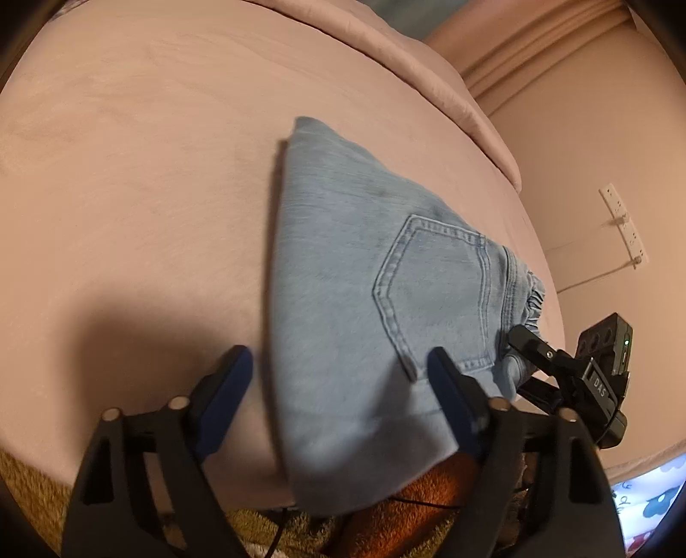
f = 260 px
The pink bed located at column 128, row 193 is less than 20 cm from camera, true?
yes
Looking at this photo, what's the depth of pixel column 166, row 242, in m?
roughly 0.092 m
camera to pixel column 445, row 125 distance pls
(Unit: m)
roughly 0.467 m
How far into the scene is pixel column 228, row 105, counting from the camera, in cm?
roughly 14.2 cm
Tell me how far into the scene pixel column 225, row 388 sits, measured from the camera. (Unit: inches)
roughly 2.9 in
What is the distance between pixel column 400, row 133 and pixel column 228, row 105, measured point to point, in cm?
roughly 22.3 cm
